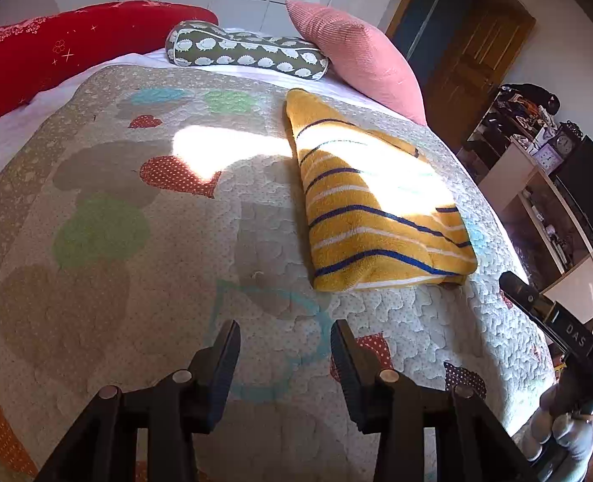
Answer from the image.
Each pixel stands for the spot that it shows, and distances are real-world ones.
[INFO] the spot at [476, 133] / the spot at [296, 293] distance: 2.41 meters
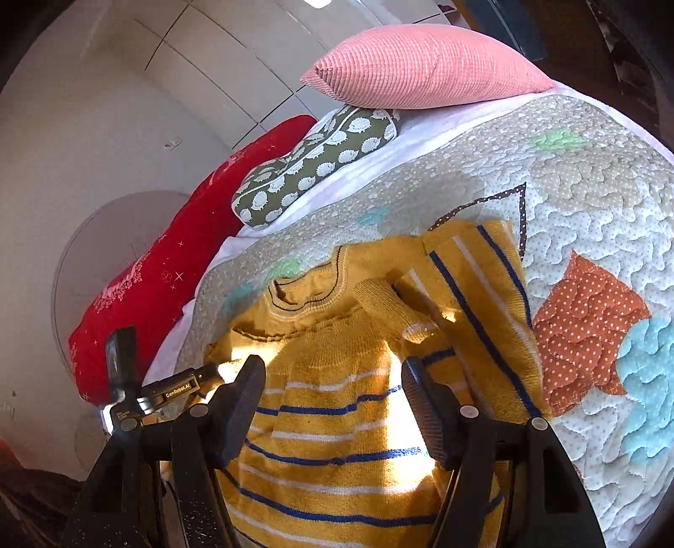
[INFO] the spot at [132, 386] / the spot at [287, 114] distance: 2.11 meters
